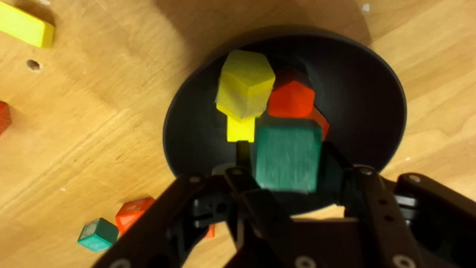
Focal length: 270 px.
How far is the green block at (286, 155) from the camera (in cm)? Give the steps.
Real span ≈ 4.3 cm
Endpoints: (285, 190), (289, 119)
Span in pixels = sqrt((289 - 285)^2 + (190 - 119)^2) = 71 px
Depth = focal length * real span / span in pixels = 270 * 4.3 / 71 = 16.4 cm
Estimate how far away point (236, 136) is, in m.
0.24
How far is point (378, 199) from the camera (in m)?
0.10
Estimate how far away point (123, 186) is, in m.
0.32
